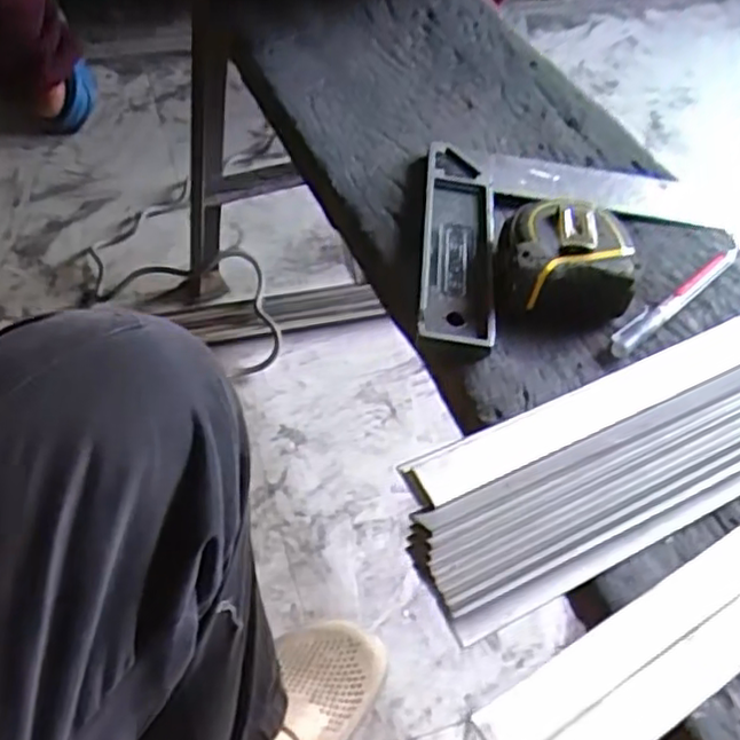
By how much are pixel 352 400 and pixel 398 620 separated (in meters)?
0.26

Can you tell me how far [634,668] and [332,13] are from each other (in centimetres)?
57.9

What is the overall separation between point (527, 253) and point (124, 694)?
0.31 metres

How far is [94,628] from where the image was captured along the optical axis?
30.5 centimetres

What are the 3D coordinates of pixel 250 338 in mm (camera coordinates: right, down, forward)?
(-145, -38, 921)

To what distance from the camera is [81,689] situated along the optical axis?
30.7 centimetres

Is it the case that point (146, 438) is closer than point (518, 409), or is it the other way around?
point (146, 438)

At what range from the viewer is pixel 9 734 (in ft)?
0.93

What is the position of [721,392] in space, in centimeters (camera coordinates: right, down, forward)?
(19.9, 1.3, 43.1)

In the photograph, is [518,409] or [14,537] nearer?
[14,537]

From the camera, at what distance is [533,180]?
21.15 inches

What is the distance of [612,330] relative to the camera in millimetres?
466

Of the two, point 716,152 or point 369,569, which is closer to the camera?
point 369,569

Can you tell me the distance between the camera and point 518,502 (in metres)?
0.38

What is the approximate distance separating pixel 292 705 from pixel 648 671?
1.230ft

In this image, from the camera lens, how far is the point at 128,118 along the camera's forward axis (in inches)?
45.88

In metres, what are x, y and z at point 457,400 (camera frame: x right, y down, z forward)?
(0.051, 0.018, 0.442)

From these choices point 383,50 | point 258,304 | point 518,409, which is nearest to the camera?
point 518,409

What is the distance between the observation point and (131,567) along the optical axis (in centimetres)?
31.3

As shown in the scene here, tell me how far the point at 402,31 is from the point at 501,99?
105 millimetres

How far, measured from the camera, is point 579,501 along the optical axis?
0.38 metres

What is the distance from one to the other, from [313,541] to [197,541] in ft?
1.59

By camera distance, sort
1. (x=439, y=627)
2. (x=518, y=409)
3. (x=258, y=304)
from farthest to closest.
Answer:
(x=258, y=304) → (x=439, y=627) → (x=518, y=409)
